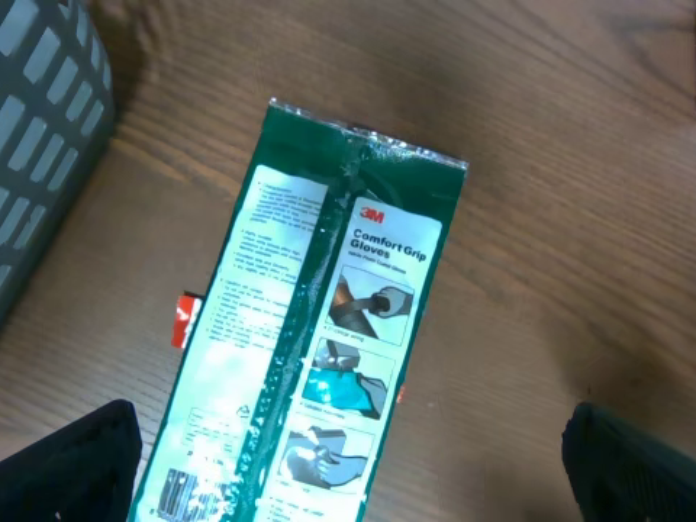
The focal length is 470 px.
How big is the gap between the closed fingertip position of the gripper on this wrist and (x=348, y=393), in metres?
0.202

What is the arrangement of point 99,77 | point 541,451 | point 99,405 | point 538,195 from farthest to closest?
point 538,195 > point 541,451 > point 99,405 > point 99,77

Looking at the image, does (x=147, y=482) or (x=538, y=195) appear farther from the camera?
(x=538, y=195)

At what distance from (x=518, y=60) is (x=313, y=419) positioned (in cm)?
30.5

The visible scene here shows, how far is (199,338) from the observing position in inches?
11.48

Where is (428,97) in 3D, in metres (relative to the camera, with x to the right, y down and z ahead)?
(0.060, -0.121, 0.350)

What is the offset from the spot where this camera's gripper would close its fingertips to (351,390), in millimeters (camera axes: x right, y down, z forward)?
(3, 46, 196)

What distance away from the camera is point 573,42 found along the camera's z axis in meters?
0.370

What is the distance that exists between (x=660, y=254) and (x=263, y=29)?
34.2 cm

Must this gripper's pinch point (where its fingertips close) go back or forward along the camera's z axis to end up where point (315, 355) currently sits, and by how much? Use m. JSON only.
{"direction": "forward", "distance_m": 0.197}

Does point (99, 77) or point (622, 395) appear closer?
point (99, 77)

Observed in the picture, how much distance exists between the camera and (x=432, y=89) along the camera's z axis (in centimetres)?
35.1

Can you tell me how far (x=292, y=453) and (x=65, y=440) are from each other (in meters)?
0.227

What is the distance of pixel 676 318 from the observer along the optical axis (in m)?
0.350

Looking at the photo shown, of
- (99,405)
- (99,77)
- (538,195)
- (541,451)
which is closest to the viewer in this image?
(99,77)

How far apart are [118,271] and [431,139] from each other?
23.6 cm

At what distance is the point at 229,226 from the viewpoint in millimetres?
305

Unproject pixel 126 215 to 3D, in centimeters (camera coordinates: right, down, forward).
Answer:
(-14.8, -3.1, 31.4)

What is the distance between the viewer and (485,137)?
13.82 inches

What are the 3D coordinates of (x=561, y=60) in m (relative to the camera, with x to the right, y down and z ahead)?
(0.168, -0.158, 0.367)

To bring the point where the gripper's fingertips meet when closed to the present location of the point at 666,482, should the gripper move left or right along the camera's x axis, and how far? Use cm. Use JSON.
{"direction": "right", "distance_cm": 4.5}

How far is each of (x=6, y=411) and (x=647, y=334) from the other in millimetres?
440

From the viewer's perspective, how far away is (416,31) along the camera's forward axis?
35.6 centimetres

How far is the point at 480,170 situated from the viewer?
347 millimetres

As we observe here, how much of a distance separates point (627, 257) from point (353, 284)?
214 millimetres

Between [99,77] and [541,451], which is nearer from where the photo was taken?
[99,77]

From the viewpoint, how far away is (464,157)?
347 mm
